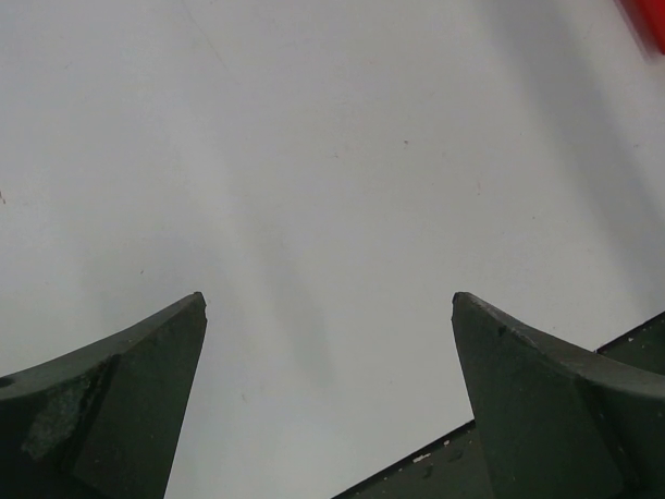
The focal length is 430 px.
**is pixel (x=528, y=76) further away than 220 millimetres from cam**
yes

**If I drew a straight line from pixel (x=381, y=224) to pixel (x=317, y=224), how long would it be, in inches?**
My estimate is 2.3 inches.

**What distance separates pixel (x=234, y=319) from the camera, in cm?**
About 33.7 centimetres from the camera.

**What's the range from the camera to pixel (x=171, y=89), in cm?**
It's 36.6 centimetres away.

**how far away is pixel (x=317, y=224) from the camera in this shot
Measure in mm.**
Roughly 367 millimetres from the viewpoint.

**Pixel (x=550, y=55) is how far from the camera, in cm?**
Roughly 46.0 centimetres from the viewpoint.

